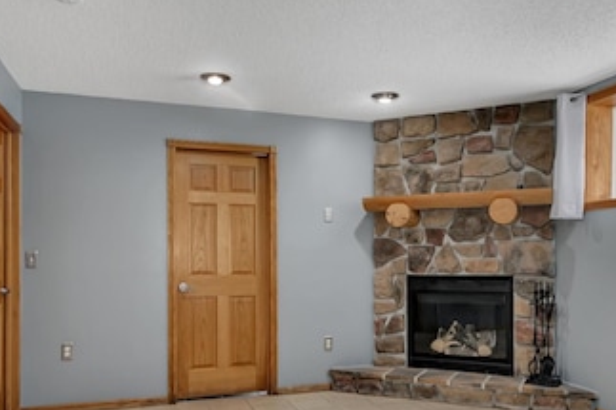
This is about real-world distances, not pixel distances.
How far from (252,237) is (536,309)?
7.76ft

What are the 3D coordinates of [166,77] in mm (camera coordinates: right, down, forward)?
(-927, -832, 3844)

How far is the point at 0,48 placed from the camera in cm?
341

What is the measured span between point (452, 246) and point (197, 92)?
2.35 meters

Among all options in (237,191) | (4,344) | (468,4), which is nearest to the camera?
(468,4)

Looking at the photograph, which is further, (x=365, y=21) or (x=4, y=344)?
(x=4, y=344)

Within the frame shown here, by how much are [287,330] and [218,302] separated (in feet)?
1.99

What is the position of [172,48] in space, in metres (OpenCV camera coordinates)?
(-0.77, -0.89, 3.34)

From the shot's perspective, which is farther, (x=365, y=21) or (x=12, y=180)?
(x=12, y=180)

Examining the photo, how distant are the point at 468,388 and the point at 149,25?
3.23m

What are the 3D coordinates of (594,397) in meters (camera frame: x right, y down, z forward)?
(2.02, 1.36, 3.61)

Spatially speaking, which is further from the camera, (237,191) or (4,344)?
(237,191)

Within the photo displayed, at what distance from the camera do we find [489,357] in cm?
435

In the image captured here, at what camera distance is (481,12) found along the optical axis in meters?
2.79

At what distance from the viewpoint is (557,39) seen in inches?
122

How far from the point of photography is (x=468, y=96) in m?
4.17

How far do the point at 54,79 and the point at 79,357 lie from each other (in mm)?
1963

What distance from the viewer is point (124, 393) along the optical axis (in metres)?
4.12

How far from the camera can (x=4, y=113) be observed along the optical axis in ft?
12.0

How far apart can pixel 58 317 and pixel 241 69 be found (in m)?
2.21

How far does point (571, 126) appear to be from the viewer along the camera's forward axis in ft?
12.9

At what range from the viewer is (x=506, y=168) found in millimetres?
4337

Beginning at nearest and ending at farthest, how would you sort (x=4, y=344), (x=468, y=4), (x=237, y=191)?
(x=468, y=4) → (x=4, y=344) → (x=237, y=191)
